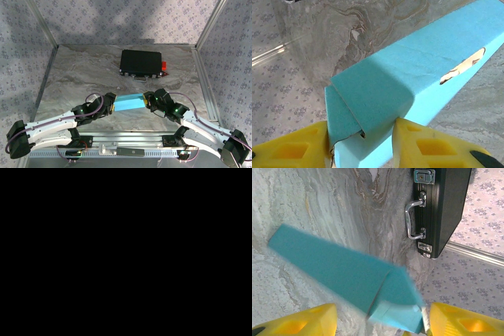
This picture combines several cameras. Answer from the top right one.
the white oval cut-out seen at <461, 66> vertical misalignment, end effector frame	up 0.02 metres
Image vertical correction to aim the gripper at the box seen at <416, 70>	up
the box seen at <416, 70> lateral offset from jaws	right 0.03 metres
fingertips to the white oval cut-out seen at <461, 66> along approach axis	0.03 metres
